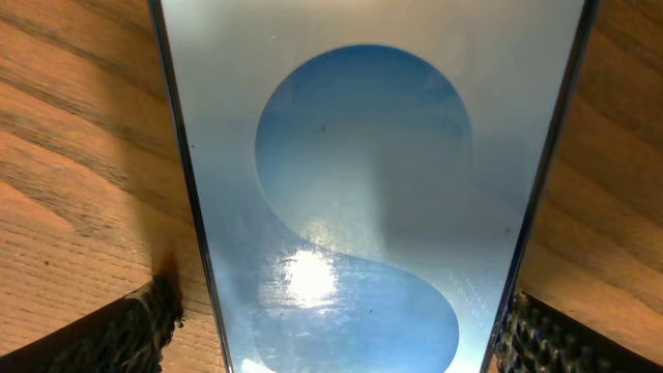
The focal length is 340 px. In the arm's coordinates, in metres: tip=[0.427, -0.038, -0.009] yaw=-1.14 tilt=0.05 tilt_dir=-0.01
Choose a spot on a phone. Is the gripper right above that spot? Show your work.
Phone: pixel (369, 109)
Spot straight below the gripper: (330, 305)
Error right in the picture ~ 0.008 m
Error up in the picture ~ 0.055 m
Picture right, in the arm's axes = (cos(yaw), sin(yaw)) = (cos(-1.14), sin(-1.14)) = (0.418, -0.909)
Picture up, in the arm's axes = (-sin(yaw), cos(yaw)) = (0.909, 0.418)
Move = error right * picture right + error up * picture up = 0.008 * (0.418, -0.909) + 0.055 * (0.909, 0.418) = (0.053, 0.016) m
New position = tip + move = (0.427, -0.038) + (0.053, 0.016) = (0.480, -0.022) m
Length of the move = sqrt(0.053**2 + 0.016**2) = 0.055 m
Lined up (within 0.02 m)? 0.055 >= 0.02, so no
